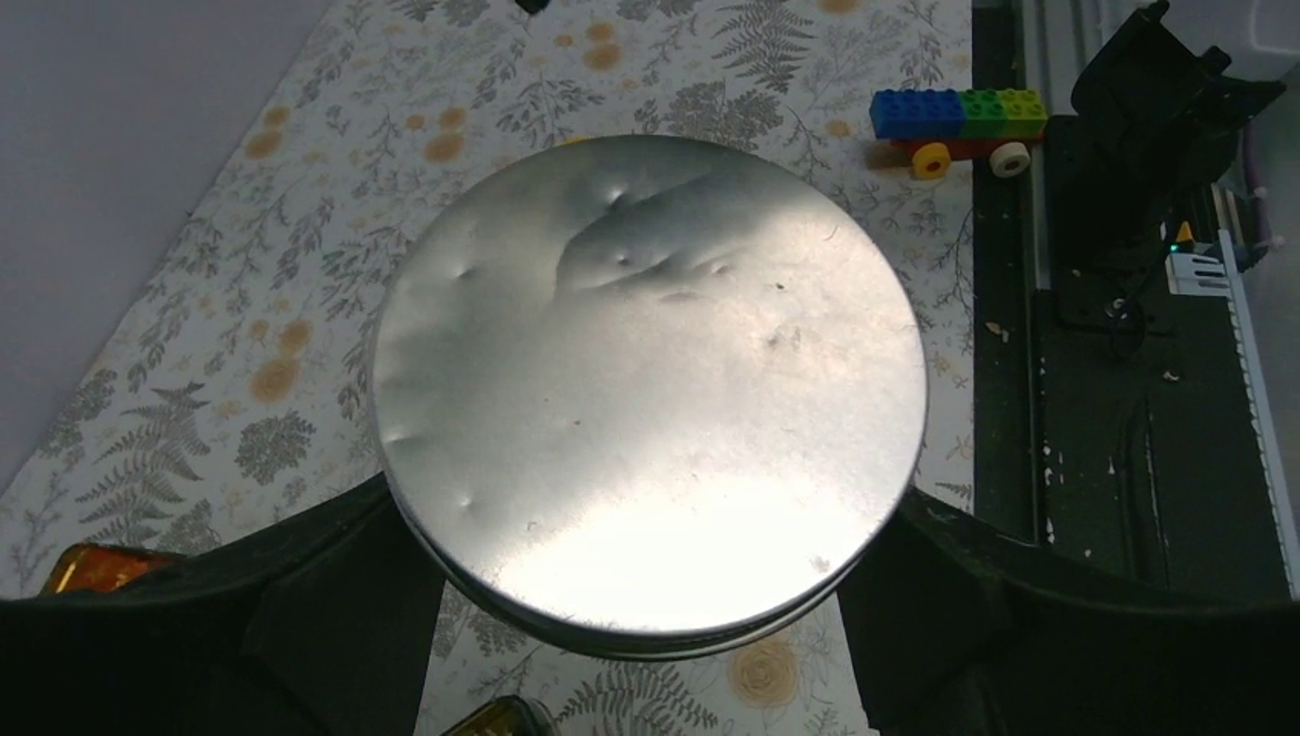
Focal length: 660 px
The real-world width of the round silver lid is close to 7.8 cm.
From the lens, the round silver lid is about 9.4 cm away.
